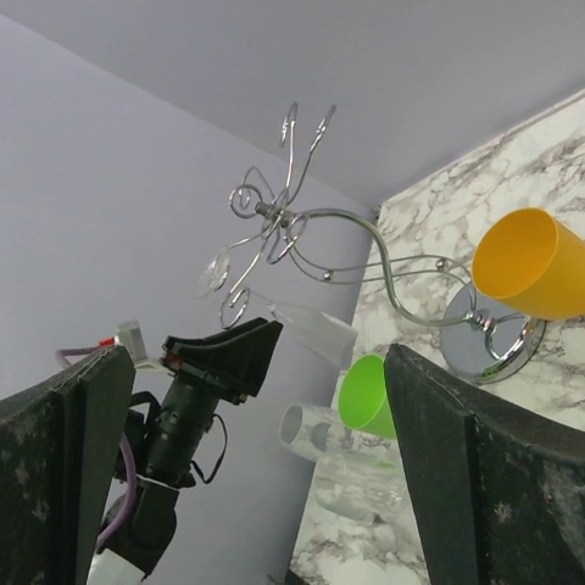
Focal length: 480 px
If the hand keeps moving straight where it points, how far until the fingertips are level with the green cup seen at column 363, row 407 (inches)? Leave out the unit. 6.5
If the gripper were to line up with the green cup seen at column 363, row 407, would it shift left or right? right
